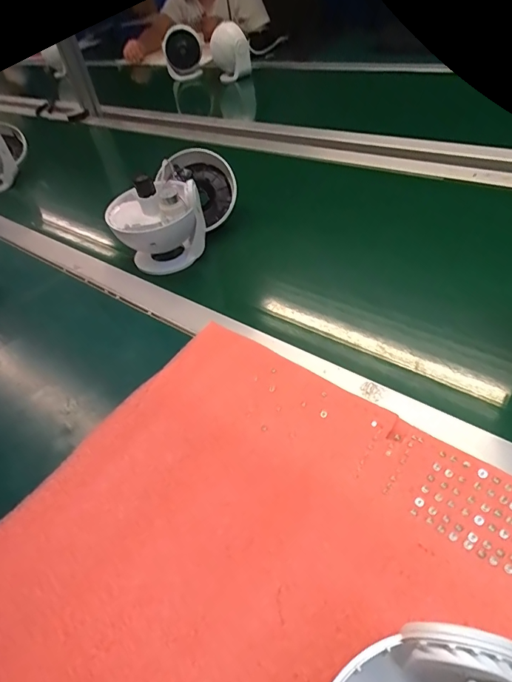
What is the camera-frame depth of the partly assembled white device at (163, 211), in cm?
58.9
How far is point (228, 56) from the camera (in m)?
1.12
